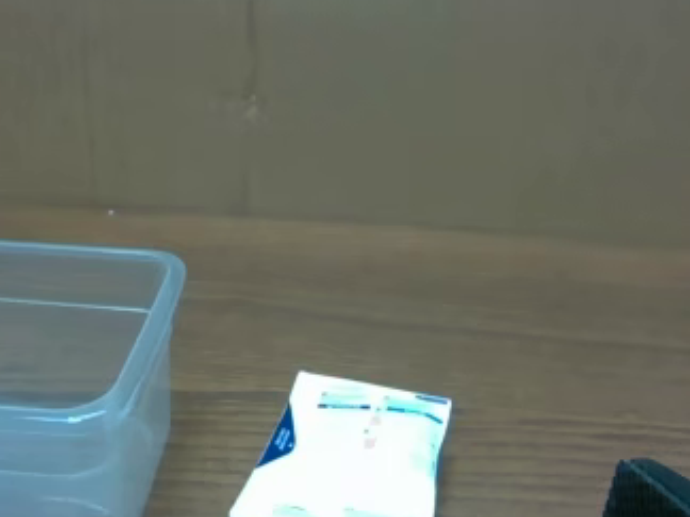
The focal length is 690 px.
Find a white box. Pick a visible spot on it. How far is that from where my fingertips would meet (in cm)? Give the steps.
Where the fingertips would meet: pixel (264, 497), depth ≈ 9.5 cm
White box: pixel (348, 484), depth ≈ 29.6 cm
Ahead = object depth - fingertip depth = 29.6 - 9.5 = 20.1 cm
Right of the fingertips ≈ 3.5 cm
Down from the fingertips ≈ 6.8 cm
Distance = √(ahead² + right² + down²) = √(20.1² + 3.5² + 6.8²) = 21.5 cm
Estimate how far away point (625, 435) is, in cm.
38.3
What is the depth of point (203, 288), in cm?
53.0
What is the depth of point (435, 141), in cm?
60.8
